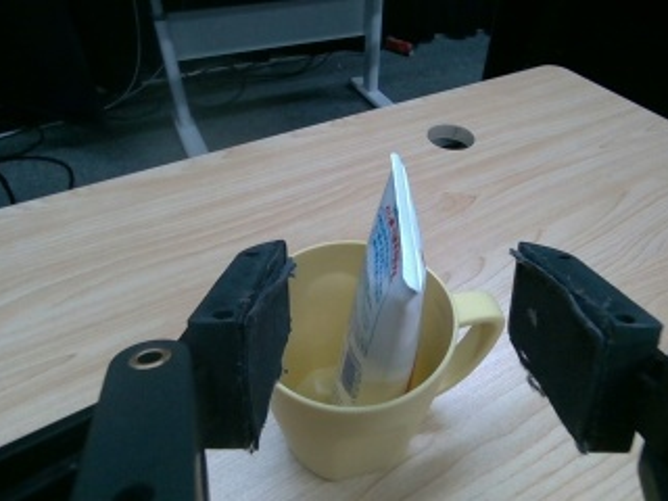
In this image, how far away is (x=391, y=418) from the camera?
16.7cm

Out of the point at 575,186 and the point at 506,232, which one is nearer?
the point at 506,232

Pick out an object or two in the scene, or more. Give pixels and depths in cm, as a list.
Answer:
- tube (389, 282): 14.0 cm
- mug (374, 424): 16.8 cm

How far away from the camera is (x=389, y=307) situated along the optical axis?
0.138 meters

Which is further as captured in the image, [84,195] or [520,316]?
[84,195]

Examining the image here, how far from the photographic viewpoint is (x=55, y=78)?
142.0 centimetres

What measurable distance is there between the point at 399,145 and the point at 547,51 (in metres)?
0.926

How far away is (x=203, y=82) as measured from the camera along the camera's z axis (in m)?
1.956

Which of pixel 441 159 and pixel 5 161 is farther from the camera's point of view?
pixel 5 161

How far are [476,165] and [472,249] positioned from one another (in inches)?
4.58

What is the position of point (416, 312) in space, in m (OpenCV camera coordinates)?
(0.025, 0.019, 0.136)

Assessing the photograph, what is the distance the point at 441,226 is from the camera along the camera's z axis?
37.2cm

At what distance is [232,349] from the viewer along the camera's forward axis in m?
0.072

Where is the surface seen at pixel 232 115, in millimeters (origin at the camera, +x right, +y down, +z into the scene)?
(-389, -520, 1772)

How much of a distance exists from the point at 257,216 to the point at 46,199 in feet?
0.595

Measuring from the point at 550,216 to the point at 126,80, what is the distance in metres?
1.878

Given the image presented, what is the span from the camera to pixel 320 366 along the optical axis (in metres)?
0.266

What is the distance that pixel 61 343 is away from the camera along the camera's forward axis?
0.296 meters
